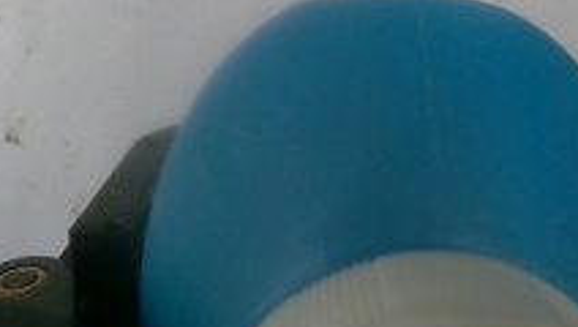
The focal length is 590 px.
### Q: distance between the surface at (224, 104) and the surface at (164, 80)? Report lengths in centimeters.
18.0 cm

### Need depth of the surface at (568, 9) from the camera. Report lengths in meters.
0.238 m

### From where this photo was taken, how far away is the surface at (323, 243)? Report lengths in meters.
0.069 m

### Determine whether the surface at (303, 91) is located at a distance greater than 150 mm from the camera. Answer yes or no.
no

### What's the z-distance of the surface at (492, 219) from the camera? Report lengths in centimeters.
7.0 cm

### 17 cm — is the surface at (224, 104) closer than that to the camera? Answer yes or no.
yes

